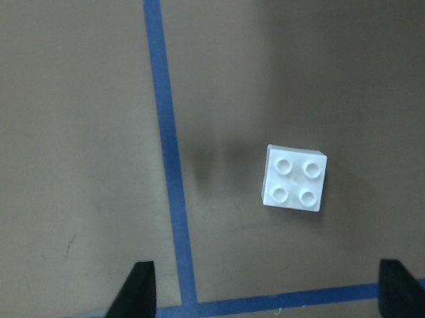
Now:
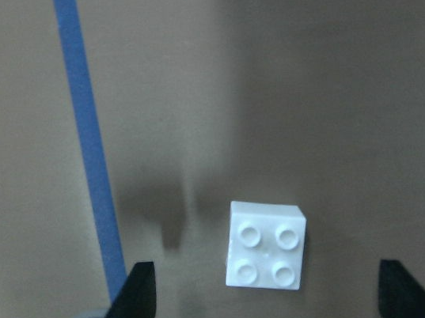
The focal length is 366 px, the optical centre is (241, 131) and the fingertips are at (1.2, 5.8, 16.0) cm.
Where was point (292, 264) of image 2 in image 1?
[315, 190]
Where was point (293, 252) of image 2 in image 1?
[316, 181]
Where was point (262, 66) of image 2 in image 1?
[295, 40]
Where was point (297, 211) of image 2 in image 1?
[320, 153]
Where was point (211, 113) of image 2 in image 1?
[255, 75]
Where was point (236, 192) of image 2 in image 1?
[271, 137]
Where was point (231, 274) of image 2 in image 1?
[267, 195]
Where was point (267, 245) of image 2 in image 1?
[296, 175]
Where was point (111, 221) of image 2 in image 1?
[175, 155]
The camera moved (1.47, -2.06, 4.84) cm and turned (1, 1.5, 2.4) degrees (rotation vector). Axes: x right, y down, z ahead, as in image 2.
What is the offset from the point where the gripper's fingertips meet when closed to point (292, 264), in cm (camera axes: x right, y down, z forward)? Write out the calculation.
Same point in image 1: (315, 190)
Lens distortion: small
Without the rotation = (315, 190) rotated by (-1, -1.5, -2.4) degrees = (308, 193)
Disparity in y = 193 − 264 = -71 px
Pixels from centre = 193 − 131 = 62 px
Depth = (focal length × move down − pixels from centre × move ahead) / disparity = (366 × (-2.06) − 62 × 4.84) / (-71) = (-753.96 − 300.08) / (-71) = -1054.04 / (-71) = 14.8 cm
Right of the camera = (x − centre x) × depth / focal length = (292 − 241) × 14.8 / 366 = 2.1 cm
Down from the camera = (y − centre y) × depth / focal length = (264 − 131) × 14.8 / 366 = 5.4 cm
Offset = (right, down, depth) − fingertips = (2.1, 5.4, 14.8) − (1.2, 5.8, 16.0) = (0.9, -0.4, -1.2) cm
Between the fingers? yes
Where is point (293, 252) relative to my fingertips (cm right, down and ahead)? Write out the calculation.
Same point in image 1: (316, 181)
Lens distortion: small
Without the rotation = (316, 181) rotated by (-1, -1.5, -2.4) degrees = (308, 184)
Disparity in y = 184 − 252 = -68 px
Pixels from centre = 184 − 131 = 53 px
Depth = (focal length × move down − pixels from centre × move ahead) / disparity = (366 × (-2.06) − 53 × 4.84) / (-68) = (-753.96 − 256.52) / (-68) = -1010.48 / (-68) = 14.9 cm
Right of the camera = (x − centre x) × depth / focal length = (293 − 241) × 14.9 / 366 = 2.1 cm
Down from the camera = (y − centre y) × depth / focal length = (252 − 131) × 14.9 / 366 = 4.9 cm
Offset = (right, down, depth) − fingertips = (2.1, 4.9, 14.9) − (1.2, 5.8, 16.0) = (0.9, -0.9, -1.1) cm
Between the fingers? maybe
